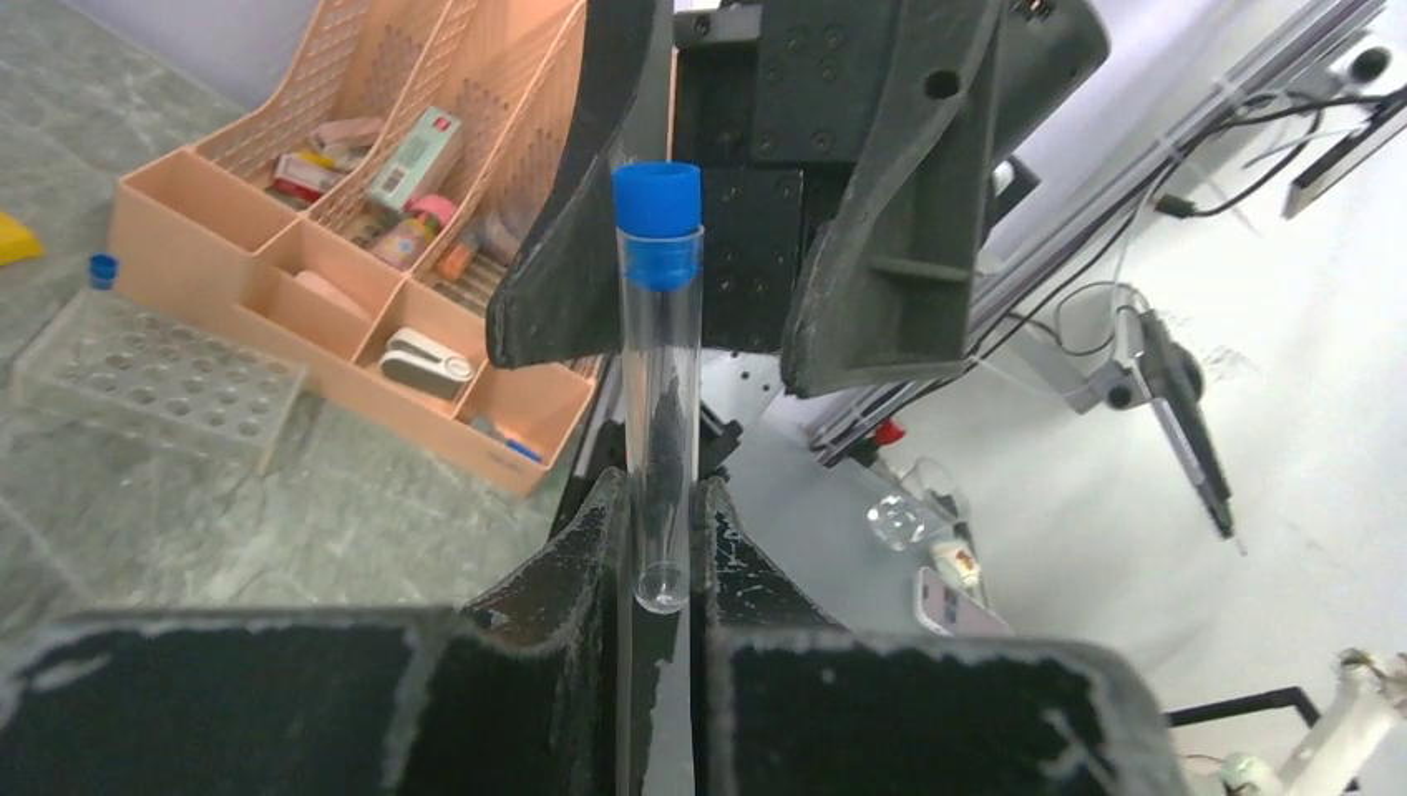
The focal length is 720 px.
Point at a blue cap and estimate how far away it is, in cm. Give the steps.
Pixel: (657, 186)
Endpoints: (614, 199), (701, 199)
Apparent span = 701 - 614 = 87 px
Physical span ~ 1.2 cm
Depth = focal length * physical span / apparent span = 720 * 1.2 / 87 = 9.9 cm
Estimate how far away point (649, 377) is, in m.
0.110
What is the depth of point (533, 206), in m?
0.738
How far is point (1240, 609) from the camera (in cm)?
134.3
